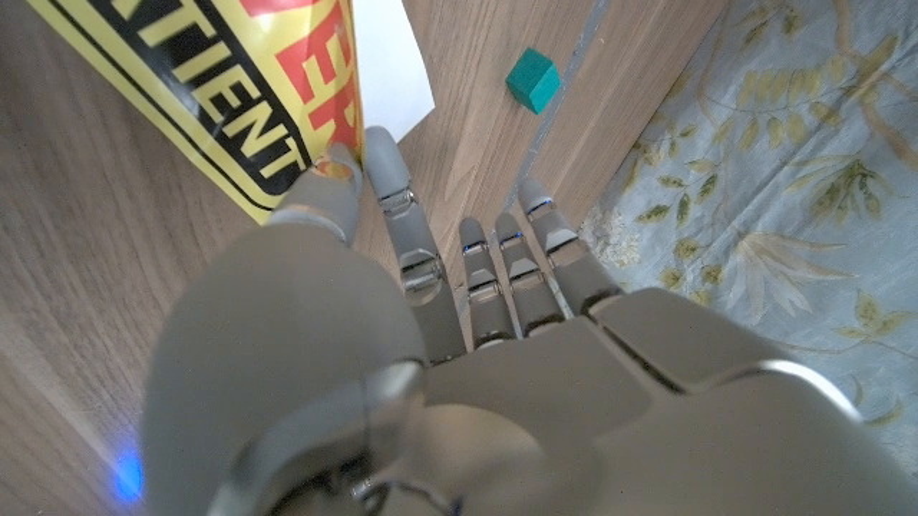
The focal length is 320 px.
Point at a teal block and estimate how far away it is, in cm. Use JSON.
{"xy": [531, 78], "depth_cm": 22.6}
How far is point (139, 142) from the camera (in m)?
0.133
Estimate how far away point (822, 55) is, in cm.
31.1
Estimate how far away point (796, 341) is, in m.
0.384
